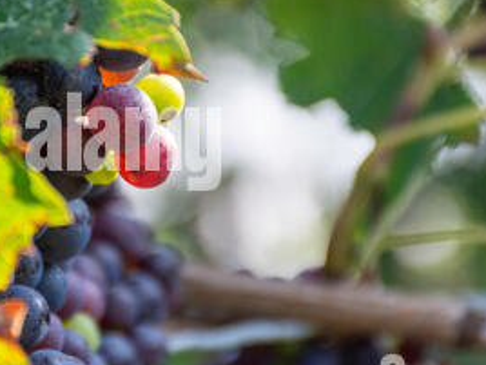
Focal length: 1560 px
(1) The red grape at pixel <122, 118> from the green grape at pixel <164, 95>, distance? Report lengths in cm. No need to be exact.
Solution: 2 centimeters
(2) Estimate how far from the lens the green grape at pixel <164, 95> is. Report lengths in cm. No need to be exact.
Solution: 30 centimeters
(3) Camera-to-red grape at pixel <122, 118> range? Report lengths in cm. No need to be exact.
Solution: 29 centimeters
